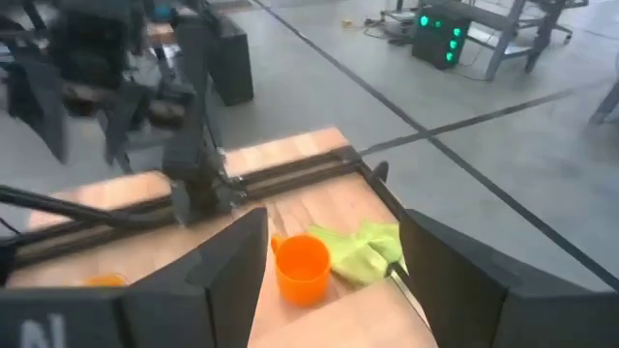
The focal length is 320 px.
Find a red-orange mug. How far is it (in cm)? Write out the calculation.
Pixel: (302, 268)
Edges: (299, 234), (306, 305)
Size in pixels = √((306 − 299)² + (305 − 234)²) = 71 px
True size ≈ 11.3 cm
Depth = focal length × true size / size in pixels = 320 × 11.3 / 71 = 50.9 cm
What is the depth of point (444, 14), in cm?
308.3
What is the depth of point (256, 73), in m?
3.162
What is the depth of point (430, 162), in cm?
220.1
